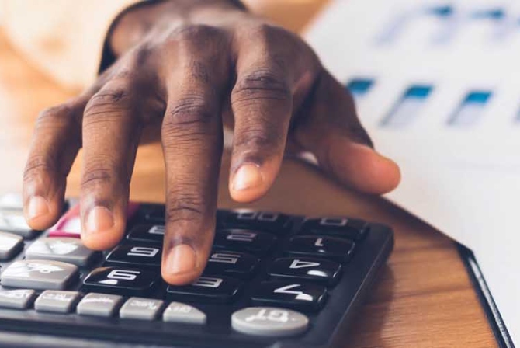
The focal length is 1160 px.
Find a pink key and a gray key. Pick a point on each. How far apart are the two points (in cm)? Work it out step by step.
Pink key: pixel (75, 222), depth ~ 34.0 cm
Gray key: pixel (269, 321), depth ~ 27.9 cm
Gap in the image plane ~ 6.0 cm
Depth gap = 34.0 - 27.9 = 6.1 cm
Total distance = sqrt(gap in the image plane**2 + depth gap**2) = sqrt(6.0**2 + 6.1**2) = 8.6 cm
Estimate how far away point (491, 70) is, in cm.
41.8
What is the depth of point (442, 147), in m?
0.385
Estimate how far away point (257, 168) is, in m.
0.305
